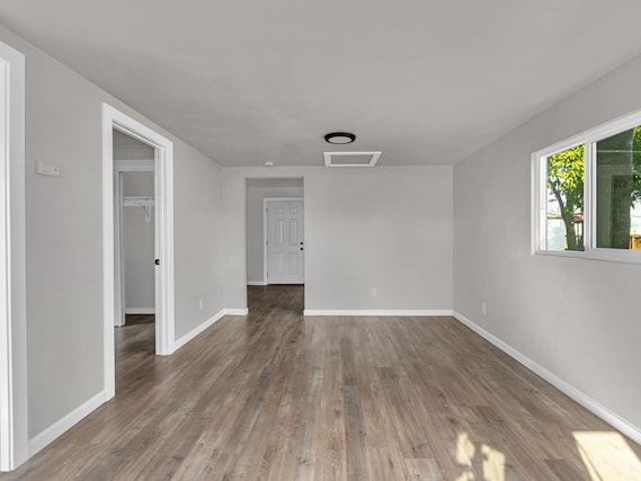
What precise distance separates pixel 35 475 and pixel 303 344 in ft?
8.60

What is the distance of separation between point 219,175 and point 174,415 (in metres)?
3.73

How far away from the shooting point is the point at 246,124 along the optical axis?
3568 millimetres

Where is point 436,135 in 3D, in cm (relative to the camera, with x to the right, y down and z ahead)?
(122, -110, 399)

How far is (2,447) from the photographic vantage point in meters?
1.95

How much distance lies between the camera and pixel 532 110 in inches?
125

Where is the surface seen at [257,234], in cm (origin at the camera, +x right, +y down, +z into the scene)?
(-154, -14, 938)

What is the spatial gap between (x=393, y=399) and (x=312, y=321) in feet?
8.61

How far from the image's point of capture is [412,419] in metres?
2.46

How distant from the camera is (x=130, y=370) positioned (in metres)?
3.45

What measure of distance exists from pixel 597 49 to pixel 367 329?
3.65 metres

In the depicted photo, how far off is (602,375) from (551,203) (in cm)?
146

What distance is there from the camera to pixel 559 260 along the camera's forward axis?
3.03m

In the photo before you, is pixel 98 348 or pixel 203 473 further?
pixel 98 348

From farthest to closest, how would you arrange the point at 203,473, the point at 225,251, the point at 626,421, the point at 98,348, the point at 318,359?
the point at 225,251
the point at 318,359
the point at 98,348
the point at 626,421
the point at 203,473

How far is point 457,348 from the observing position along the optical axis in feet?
13.1

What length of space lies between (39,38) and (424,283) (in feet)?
16.3

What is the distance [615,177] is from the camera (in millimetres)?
2567

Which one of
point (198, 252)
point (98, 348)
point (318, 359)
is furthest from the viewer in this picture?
point (198, 252)

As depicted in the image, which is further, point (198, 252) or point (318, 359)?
point (198, 252)

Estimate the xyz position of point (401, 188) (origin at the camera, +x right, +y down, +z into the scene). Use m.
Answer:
(1.19, -0.76, 5.61)

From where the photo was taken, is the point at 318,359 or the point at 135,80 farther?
the point at 318,359

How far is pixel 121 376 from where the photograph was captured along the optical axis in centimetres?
328
